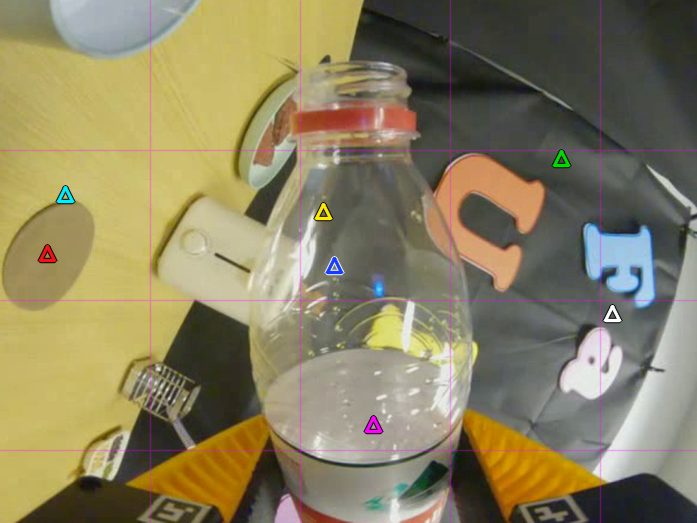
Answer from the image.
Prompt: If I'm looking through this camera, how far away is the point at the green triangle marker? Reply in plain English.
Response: Maybe 99.2 cm.

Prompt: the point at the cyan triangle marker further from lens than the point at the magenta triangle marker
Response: yes

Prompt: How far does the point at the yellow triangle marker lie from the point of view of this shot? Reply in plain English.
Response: I'd estimate 9.2 cm.

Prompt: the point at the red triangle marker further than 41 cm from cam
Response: no

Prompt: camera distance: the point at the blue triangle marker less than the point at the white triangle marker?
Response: yes

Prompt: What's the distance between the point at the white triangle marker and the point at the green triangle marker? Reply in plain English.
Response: I get 57.9 cm.

